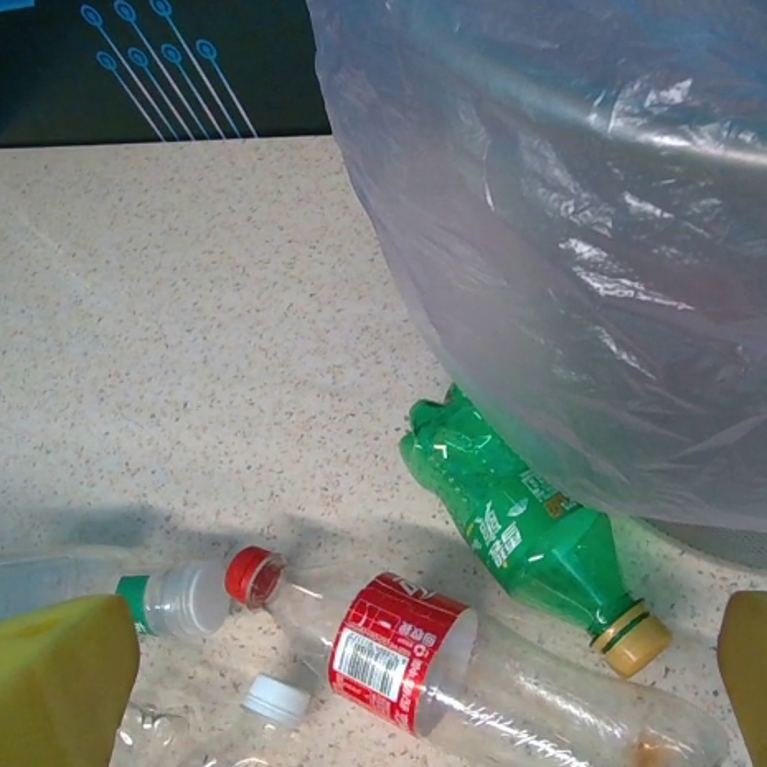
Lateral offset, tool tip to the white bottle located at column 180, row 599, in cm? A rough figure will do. left: 13 centimetres
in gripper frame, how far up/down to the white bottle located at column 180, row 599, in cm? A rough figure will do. down: 18 centimetres
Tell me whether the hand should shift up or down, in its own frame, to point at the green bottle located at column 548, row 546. down
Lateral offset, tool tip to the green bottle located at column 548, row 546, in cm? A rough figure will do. right: 6 centimetres
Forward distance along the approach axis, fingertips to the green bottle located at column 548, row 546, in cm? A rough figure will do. about 16 centimetres
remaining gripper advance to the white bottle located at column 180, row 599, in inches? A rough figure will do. about 7 inches
